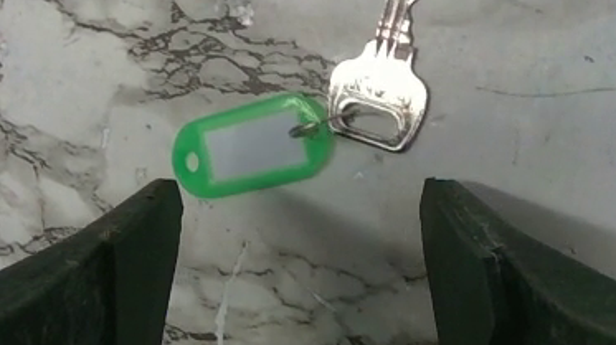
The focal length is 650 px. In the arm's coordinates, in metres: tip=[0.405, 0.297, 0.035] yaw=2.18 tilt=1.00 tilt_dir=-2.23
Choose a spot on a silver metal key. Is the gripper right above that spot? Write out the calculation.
Silver metal key: pixel (377, 83)
Going straight down, the gripper lands at: (330, 187)
Gap right in the image ~ 0.013 m
Gap up in the image ~ 0.026 m
Image right, in the arm's axes = (cos(yaw), sin(yaw)) = (cos(2.18), sin(2.18)) = (-0.572, 0.820)
Image up, in the arm's axes = (-sin(yaw), cos(yaw)) = (-0.820, -0.572)
Move = gap right * image right + gap up * image up = 0.013 * (-0.572, 0.820) + 0.026 * (-0.820, -0.572) = (-0.029, -0.004) m
Goal = tip + move = (0.405, 0.297) + (-0.029, -0.004) = (0.376, 0.293) m
Distance to move = sqrt((-0.029)**2 + (-0.004)**2) = 0.029 m
Lined up (within 0.02 m)? 0.029 >= 0.02, so no
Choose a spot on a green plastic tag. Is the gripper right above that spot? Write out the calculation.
Green plastic tag: pixel (236, 151)
Going straight down, the gripper lands at: (330, 187)
Gap right in the image ~ -0.027 m
Gap up in the image ~ 0.010 m
Image right, in the arm's axes = (cos(yaw), sin(yaw)) = (cos(2.18), sin(2.18)) = (-0.572, 0.820)
Image up, in the arm's axes = (-sin(yaw), cos(yaw)) = (-0.820, -0.572)
Move = gap right * image right + gap up * image up = -0.027 * (-0.572, 0.820) + 0.010 * (-0.820, -0.572) = (0.007, -0.028) m
Goal = tip + move = (0.405, 0.297) + (0.007, -0.028) = (0.412, 0.269) m
Distance to move = sqrt(0.007**2 + (-0.028)**2) = 0.029 m
Lined up (within 0.02 m)? 0.029 >= 0.02, so no
